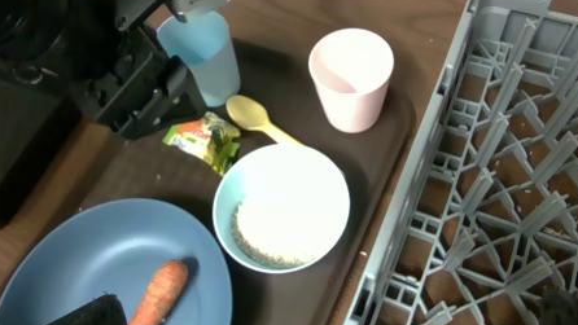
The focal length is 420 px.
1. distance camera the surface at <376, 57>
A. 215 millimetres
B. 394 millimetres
B
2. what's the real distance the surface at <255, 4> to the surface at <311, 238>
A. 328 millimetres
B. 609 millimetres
A
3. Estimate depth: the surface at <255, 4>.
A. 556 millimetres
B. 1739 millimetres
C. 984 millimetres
A
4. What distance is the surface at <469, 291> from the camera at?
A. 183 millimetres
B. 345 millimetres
B
